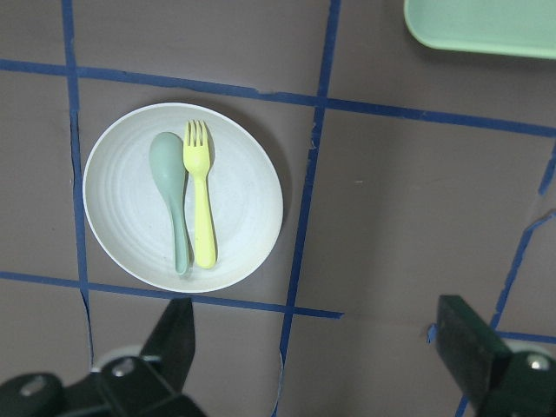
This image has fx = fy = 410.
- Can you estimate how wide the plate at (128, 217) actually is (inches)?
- Around 7.7in
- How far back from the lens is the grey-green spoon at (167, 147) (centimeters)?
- Around 39.6cm
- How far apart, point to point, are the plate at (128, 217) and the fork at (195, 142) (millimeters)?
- Around 113mm
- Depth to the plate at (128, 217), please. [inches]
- Around 16.9in
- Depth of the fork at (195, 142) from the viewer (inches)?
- Around 15.6in
